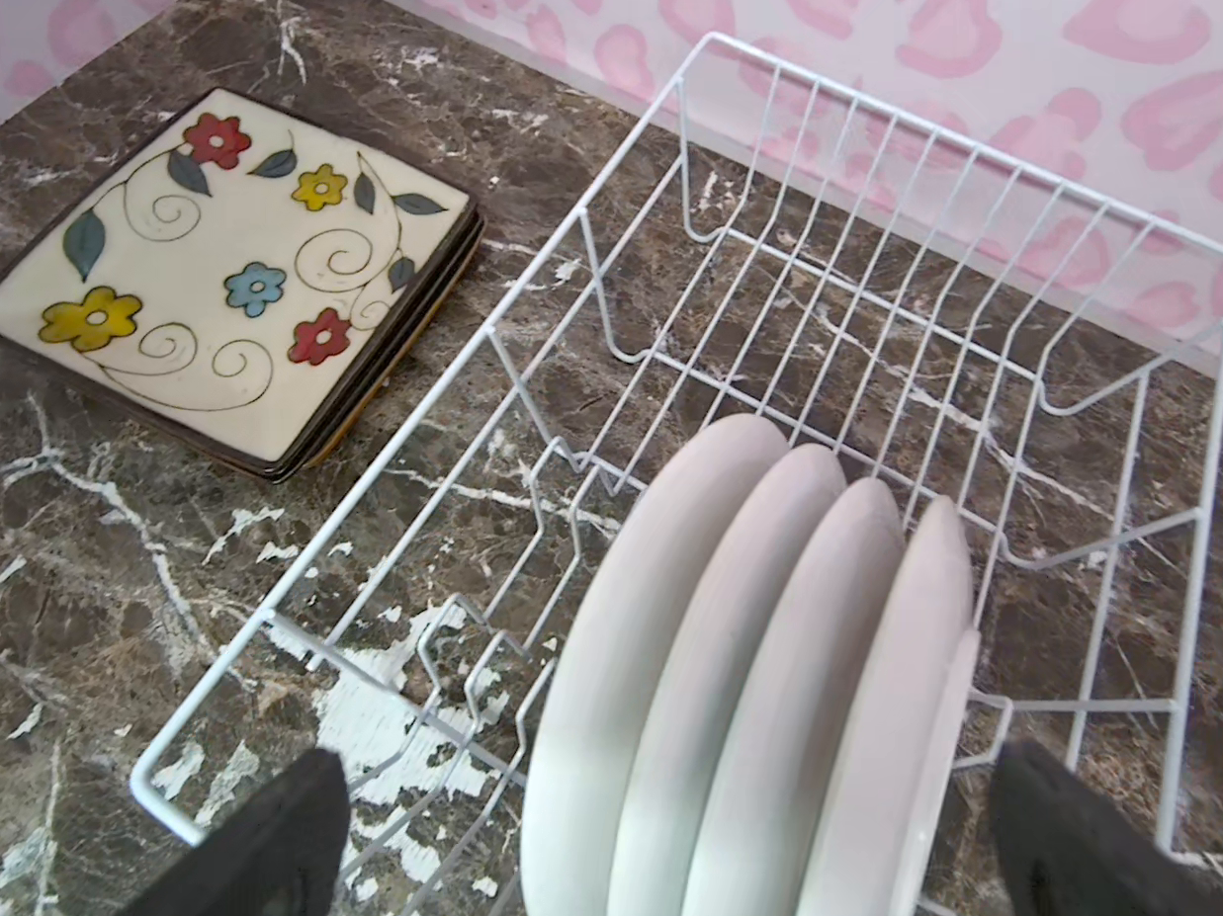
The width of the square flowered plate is 8.7 in.
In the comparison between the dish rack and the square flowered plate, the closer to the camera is the square flowered plate.
